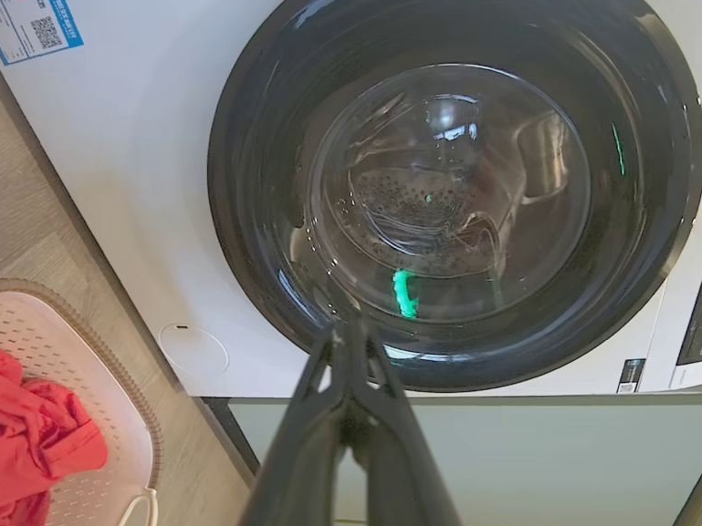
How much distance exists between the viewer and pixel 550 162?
0.429m

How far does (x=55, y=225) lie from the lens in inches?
22.28

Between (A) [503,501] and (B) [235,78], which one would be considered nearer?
(B) [235,78]

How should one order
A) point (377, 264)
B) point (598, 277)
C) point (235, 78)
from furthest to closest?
point (377, 264), point (598, 277), point (235, 78)

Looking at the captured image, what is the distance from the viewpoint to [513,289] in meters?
0.507

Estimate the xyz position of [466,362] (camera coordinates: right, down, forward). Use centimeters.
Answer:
(14.0, 12.2, 54.1)

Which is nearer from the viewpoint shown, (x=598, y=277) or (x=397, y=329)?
(x=598, y=277)

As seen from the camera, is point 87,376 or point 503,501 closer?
point 87,376

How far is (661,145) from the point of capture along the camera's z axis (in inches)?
14.28

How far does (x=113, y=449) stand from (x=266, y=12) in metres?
0.478

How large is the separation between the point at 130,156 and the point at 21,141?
0.482 ft

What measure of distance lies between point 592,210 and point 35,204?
24.70 inches

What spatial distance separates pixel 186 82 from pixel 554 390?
1.907 ft

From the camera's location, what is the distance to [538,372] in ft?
1.709

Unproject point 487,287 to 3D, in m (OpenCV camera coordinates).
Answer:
(0.159, 0.029, 0.520)

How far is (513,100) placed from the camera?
0.407 metres

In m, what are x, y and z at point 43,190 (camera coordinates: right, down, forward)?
(-0.381, -0.090, 0.555)

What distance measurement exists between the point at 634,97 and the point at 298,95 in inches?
11.17

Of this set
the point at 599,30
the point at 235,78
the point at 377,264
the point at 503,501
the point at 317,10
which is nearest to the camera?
the point at 599,30

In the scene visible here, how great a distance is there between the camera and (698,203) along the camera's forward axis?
1.254 feet

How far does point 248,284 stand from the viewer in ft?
1.736

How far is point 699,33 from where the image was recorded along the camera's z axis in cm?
34.1

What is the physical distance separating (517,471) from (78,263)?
0.751m
